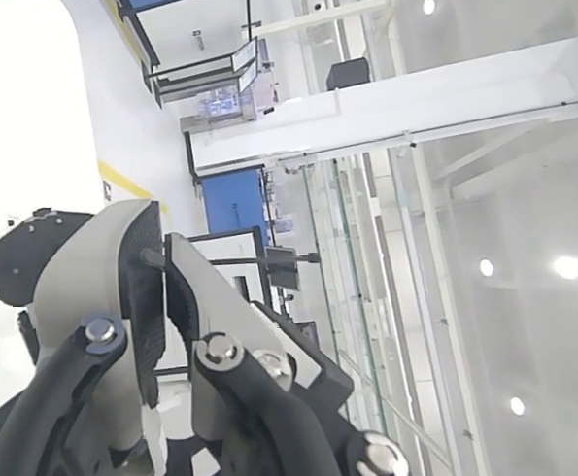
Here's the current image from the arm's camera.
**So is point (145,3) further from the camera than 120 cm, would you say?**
yes

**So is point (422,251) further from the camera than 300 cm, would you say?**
yes

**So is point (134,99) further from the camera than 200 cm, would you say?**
yes

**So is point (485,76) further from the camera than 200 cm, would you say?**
yes

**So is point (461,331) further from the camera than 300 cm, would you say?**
yes

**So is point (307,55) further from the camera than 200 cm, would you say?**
yes

